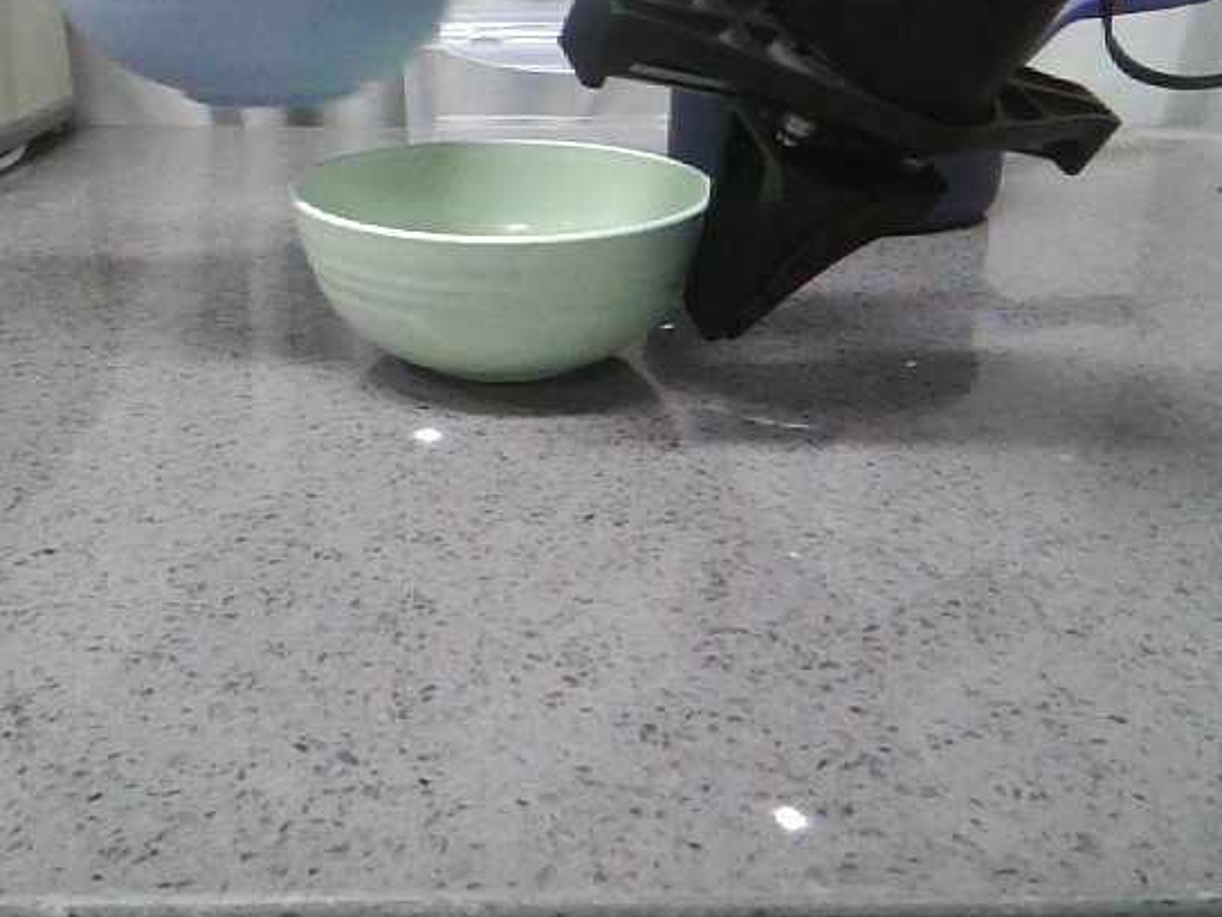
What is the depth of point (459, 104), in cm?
75.2
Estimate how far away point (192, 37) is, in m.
0.300
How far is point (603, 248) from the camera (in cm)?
29.5
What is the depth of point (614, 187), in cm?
39.8
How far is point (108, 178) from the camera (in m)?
0.761
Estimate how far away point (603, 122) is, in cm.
78.0
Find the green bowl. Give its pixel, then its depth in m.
(486, 259), 0.291 m
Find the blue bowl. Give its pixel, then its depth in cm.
(232, 1), 29.4 cm
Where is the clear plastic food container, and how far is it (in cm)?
(486, 79), 75.0 cm
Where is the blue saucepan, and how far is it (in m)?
(699, 133), 0.517 m
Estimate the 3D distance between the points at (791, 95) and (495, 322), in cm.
9.9
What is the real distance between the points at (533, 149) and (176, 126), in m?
0.421
